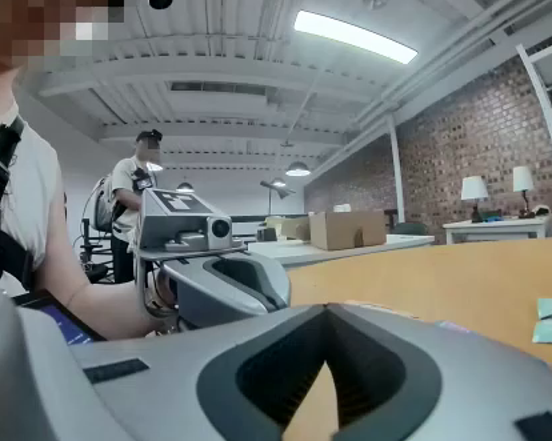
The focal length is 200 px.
Could you estimate how far the surface at 363,148 is from the camera (meters)? Number only.
3.54
am i right that the surface at 234,68 is further from camera than the surface at 344,299
yes
How far away from the viewer does the surface at 178,68 sit (meters)? Number only.
1.99
What's the distance between the surface at 344,299 and the surface at 183,180 (meters)? Number only.
5.84
The surface at 183,180 and the surface at 440,159: which of them is farther from the lens?
surface at 183,180
From the camera, how far is the surface at 167,105 (meters)? Number only.
3.11
